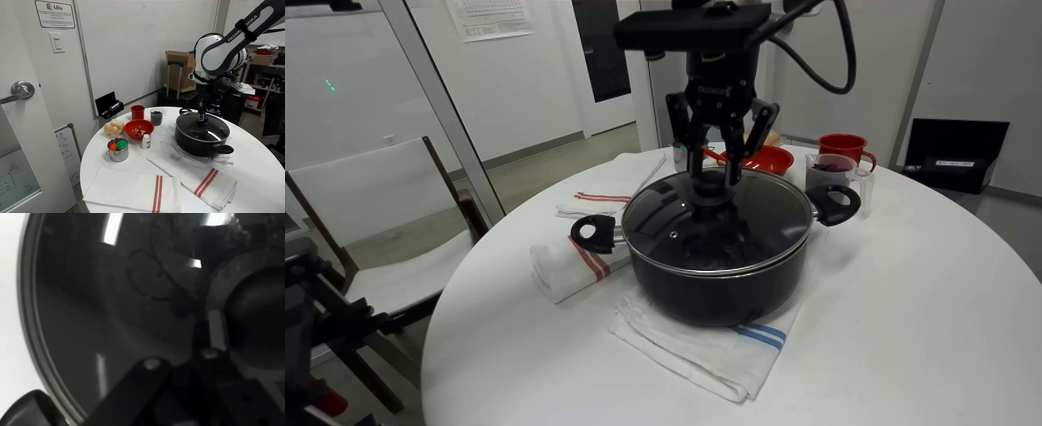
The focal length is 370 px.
Length of the straight line joining the spot at (247, 320) and the spot at (201, 213)? Give it in millimetres. No need to be exact.
Answer: 70mm.
I need to know which of the spot at (34, 333) and the spot at (212, 341) is farther from the camera.
Answer: The spot at (34, 333).
How much larger is the depth of the spot at (201, 213) than that of the spot at (247, 320)? Give it in millimetres. No need to be exact.
Answer: 35mm.
Between the spot at (128, 390) and the spot at (132, 311), which is nearer the lens?
Answer: The spot at (128, 390).
